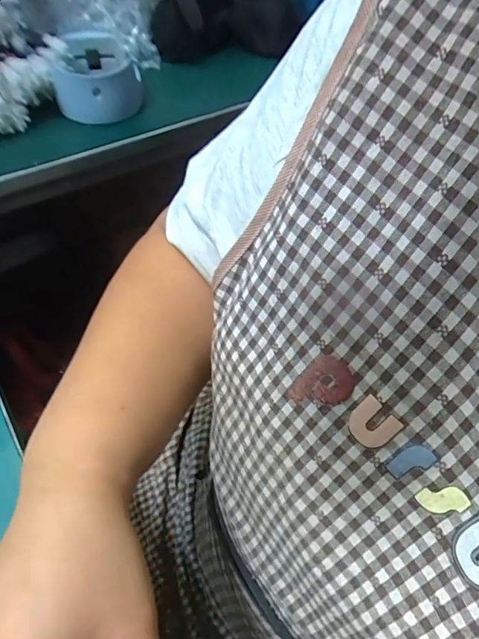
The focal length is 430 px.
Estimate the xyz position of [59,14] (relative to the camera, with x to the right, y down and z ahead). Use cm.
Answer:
(-24.5, -41.5, 58.4)

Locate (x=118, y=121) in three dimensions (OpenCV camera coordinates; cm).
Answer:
(-15.5, -25.2, 54.8)

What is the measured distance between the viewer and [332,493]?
0.654 ft

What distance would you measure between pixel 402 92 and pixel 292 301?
100 millimetres

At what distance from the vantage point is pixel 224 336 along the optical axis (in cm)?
24.4

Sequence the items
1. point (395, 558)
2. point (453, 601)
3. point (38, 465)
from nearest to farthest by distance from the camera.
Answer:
point (453, 601), point (395, 558), point (38, 465)

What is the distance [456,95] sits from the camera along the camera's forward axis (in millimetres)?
170

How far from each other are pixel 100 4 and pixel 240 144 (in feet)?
1.626

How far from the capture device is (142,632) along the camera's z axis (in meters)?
0.177

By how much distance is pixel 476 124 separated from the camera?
16.5 centimetres

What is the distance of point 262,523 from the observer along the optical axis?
244mm

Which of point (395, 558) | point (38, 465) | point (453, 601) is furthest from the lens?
point (38, 465)

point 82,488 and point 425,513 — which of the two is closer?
point 425,513

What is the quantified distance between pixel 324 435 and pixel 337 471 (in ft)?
0.056

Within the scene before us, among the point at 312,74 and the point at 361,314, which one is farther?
the point at 312,74

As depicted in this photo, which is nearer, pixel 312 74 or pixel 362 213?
pixel 362 213

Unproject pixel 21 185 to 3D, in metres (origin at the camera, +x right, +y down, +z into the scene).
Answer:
(-0.258, -0.158, 0.508)

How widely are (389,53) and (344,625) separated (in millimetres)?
262

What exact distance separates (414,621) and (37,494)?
170 millimetres

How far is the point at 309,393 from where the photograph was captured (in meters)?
0.201

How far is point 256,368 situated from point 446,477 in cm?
9.8

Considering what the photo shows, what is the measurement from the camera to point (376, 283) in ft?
0.612

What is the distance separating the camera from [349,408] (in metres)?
0.193
